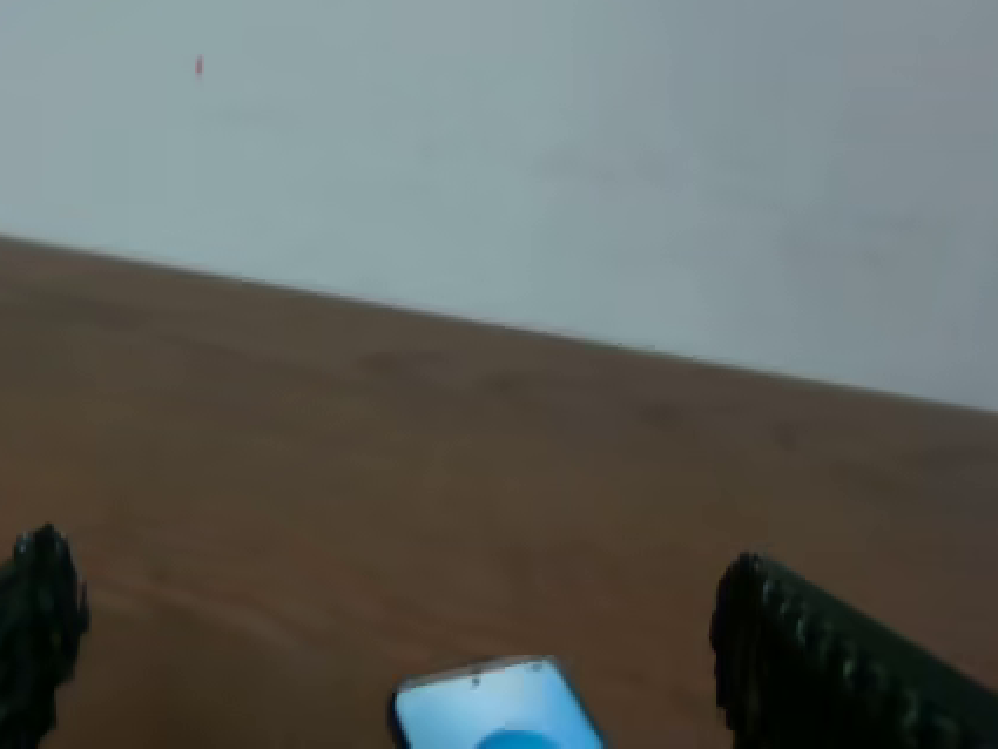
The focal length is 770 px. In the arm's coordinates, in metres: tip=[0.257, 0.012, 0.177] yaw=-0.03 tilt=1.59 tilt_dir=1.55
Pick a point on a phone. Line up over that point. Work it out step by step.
Phone: at (496, 707)
Going straight down, the gripper lands: below the picture
Offset right in the picture: about 0.067 m
Offset up in the picture: about 0.132 m
Picture right, in the arm's axes = (cos(yaw), sin(yaw)) = (cos(-0.03), sin(-0.03)) = (1.000, -0.030)
Picture up, in the arm's axes = (-sin(yaw), cos(yaw)) = (0.030, 1.000)
Move = offset right * picture right + offset up * picture up = 0.067 * (1.000, -0.030) + 0.132 * (0.030, 1.000) = (0.071, 0.130) m
New position = tip + move = (0.257, 0.012) + (0.071, 0.130) = (0.328, 0.142) m
Distance to move = sqrt(0.071^2 + 0.130^2) = 0.148 m
Lined up already (within 0.02 m)? 0.148 >= 0.02, so no
